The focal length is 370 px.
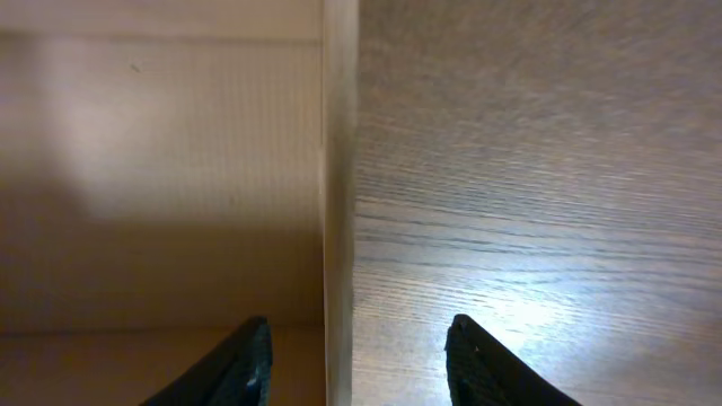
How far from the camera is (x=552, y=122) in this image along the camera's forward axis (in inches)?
6.59

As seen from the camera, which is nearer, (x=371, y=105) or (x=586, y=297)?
(x=371, y=105)

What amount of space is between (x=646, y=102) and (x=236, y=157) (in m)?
0.19

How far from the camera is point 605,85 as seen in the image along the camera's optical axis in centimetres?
16.5

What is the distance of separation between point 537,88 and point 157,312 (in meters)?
0.20

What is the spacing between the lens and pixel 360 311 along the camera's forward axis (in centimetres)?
18.6

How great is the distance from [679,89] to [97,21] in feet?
0.83

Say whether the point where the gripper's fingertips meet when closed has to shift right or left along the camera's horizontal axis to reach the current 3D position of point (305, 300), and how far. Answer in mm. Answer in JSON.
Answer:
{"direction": "left", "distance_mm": 26}

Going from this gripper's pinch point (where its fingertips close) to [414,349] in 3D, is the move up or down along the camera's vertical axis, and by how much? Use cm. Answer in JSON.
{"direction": "down", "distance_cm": 4.4}

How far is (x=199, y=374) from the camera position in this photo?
2.51 inches

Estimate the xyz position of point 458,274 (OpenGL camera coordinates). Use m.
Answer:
(0.049, -0.036, -0.185)

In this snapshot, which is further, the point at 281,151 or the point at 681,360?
the point at 681,360

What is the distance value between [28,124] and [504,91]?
0.20 meters

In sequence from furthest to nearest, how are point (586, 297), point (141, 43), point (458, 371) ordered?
1. point (586, 297)
2. point (141, 43)
3. point (458, 371)

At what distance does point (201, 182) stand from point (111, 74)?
0.05 m

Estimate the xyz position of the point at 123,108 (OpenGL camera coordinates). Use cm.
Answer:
(-9.8, 3.9, -14.9)

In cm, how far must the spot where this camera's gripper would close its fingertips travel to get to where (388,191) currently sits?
8.5

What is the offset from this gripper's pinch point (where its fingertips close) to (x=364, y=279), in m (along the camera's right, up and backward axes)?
(0.002, -0.003, -0.086)

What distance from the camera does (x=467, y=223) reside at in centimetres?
17.8

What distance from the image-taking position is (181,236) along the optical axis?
0.541 ft

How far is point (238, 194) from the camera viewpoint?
16.2 centimetres

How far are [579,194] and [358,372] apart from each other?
0.478 feet

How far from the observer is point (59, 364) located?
159 mm

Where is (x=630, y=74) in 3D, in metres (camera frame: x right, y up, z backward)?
(0.122, 0.059, -0.164)

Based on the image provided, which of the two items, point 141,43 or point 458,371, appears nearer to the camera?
point 458,371

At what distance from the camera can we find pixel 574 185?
0.580 ft

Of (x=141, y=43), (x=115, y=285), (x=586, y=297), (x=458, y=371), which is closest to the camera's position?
(x=458, y=371)
